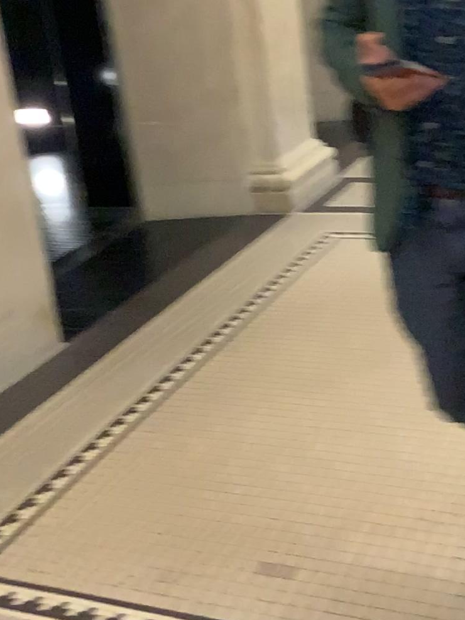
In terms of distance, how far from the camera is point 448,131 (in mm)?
1806

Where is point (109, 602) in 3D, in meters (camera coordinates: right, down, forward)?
(-0.29, 0.69, 2.47)

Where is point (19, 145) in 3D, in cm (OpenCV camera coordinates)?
(-84, -65, 393)

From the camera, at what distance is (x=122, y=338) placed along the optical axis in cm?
405

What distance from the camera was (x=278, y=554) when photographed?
8.36ft

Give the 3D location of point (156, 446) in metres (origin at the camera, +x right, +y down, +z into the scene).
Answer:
(-0.24, 0.42, 3.17)

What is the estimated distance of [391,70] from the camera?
173 cm

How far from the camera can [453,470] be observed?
2784mm

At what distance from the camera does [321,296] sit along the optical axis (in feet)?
13.8

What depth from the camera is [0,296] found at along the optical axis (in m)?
3.76

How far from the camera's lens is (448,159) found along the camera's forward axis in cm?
183

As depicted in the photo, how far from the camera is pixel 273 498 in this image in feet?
9.18

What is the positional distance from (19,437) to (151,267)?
164 centimetres
